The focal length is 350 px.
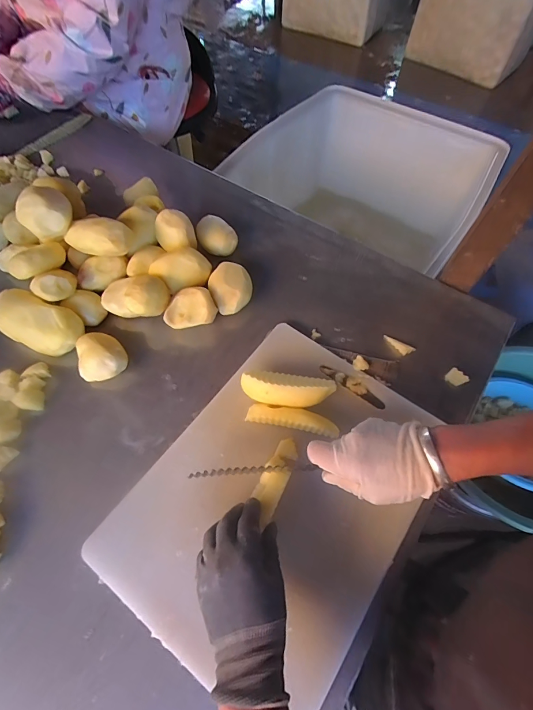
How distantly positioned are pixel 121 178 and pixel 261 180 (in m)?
0.698

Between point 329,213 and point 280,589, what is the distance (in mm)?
1369

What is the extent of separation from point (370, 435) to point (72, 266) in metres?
0.533

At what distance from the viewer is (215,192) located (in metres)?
0.714

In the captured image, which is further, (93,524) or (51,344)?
(51,344)

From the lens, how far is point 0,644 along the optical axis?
0.346m

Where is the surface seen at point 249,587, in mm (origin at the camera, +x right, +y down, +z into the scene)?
(-14, 193, 290)

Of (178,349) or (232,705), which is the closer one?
(232,705)

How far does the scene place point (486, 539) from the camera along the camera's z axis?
0.441 meters

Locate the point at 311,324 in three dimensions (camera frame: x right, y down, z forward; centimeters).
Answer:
(7.0, -4.7, 53.7)

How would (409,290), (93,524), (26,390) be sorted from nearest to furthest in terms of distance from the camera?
(93,524) < (26,390) < (409,290)

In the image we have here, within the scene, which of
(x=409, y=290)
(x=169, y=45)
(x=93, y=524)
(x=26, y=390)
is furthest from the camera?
(x=169, y=45)

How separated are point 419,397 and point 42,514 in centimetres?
49.5

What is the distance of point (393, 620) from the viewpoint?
1.501ft

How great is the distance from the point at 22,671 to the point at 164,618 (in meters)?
0.138

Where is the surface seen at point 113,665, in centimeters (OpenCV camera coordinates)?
(-14.7, 29.8, 33.5)

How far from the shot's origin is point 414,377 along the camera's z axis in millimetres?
495

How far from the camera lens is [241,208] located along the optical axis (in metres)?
0.675

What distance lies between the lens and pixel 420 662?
0.312 metres

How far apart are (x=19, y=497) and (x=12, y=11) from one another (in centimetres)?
111.1

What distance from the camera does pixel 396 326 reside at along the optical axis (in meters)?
0.540

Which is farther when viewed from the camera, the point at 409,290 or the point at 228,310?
the point at 409,290

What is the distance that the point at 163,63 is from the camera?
888mm
